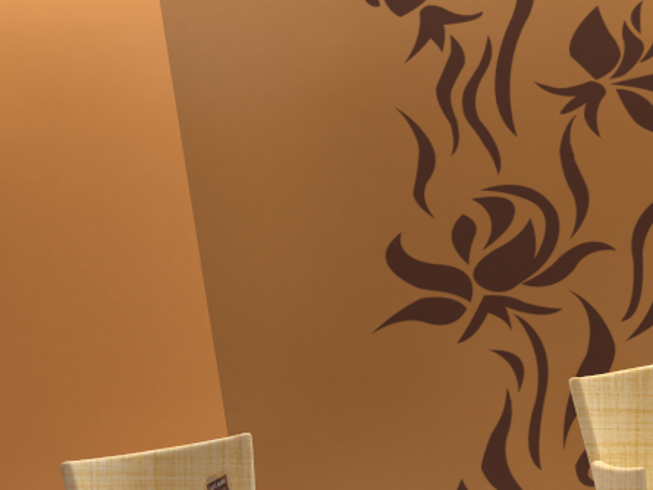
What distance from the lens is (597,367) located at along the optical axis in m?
5.87

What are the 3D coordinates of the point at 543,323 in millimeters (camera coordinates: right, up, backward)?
(985, -355, -5852)

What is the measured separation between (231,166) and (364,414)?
4.07 ft

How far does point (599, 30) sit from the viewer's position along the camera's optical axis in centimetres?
590

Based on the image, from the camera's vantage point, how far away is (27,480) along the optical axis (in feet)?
18.5

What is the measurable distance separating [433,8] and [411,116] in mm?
486

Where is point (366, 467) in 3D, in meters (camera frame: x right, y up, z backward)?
(0.18, -0.99, -5.76)

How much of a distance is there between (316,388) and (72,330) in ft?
3.56

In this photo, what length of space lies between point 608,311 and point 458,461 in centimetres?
97

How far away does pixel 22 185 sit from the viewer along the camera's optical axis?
565 cm

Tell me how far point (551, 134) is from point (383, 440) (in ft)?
5.15

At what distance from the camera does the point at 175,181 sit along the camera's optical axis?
5715 millimetres

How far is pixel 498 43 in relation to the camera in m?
5.86

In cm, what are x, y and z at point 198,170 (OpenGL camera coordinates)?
(-55, 32, -572)

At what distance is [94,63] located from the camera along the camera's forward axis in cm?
569

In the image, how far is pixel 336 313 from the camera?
5765 millimetres

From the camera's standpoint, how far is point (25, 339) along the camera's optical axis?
5641 millimetres

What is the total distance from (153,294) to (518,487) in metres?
1.86
